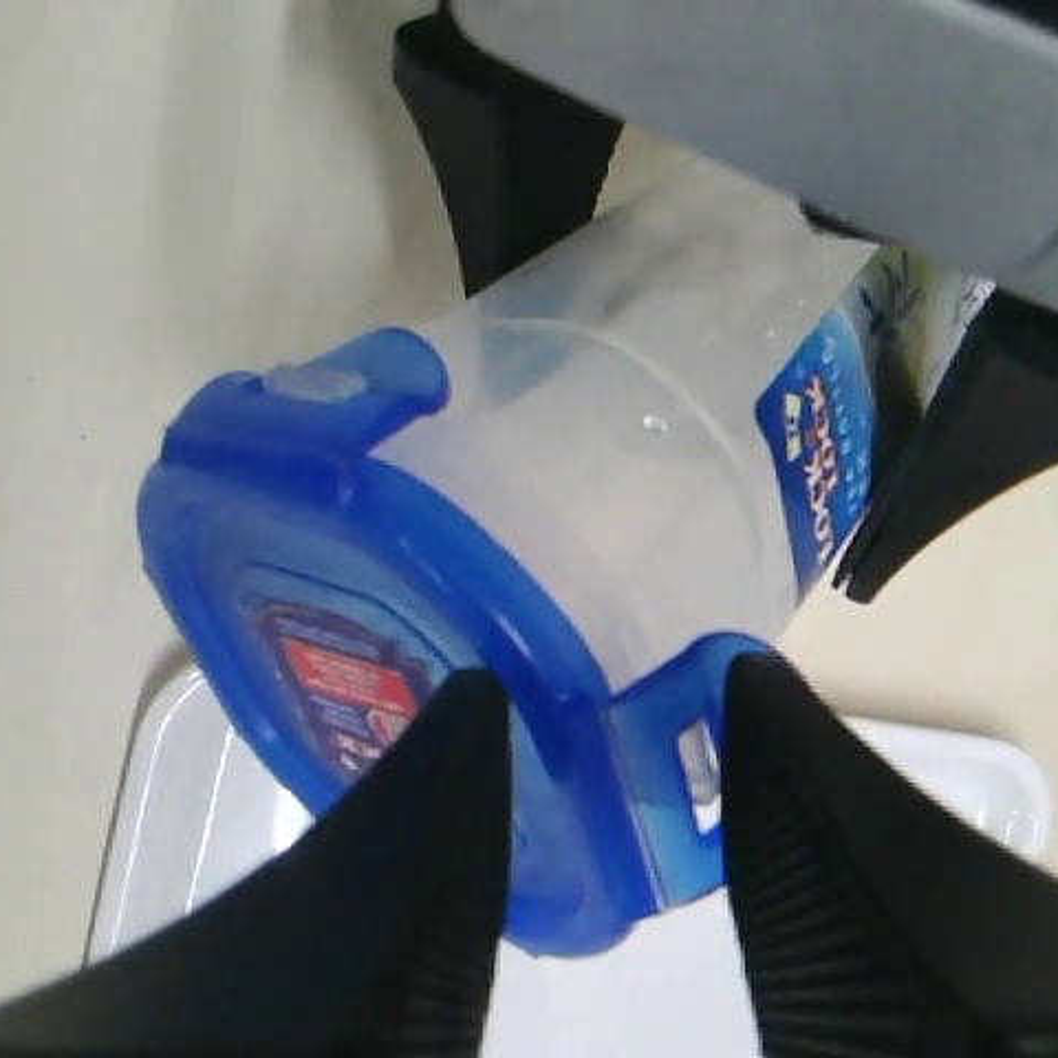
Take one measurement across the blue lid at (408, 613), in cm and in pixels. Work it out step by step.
True size ≈ 7.8 cm
Endpoints: (185, 411), (713, 888)
Apparent size = sqrt((713 - 185)^2 + (888 - 411)^2) = 712 px
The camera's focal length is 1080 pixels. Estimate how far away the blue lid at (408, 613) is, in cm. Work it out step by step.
Distance from the camera = focal length * true size / apparent size = 1080 * 7.8 / 712 = 11.8 cm
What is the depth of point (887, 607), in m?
0.312
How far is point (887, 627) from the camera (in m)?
0.314
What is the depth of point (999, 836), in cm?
34.1
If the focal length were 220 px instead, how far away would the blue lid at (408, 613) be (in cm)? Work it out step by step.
Distance from the camera = focal length * true size / apparent size = 220 * 7.8 / 712 = 2.4 cm
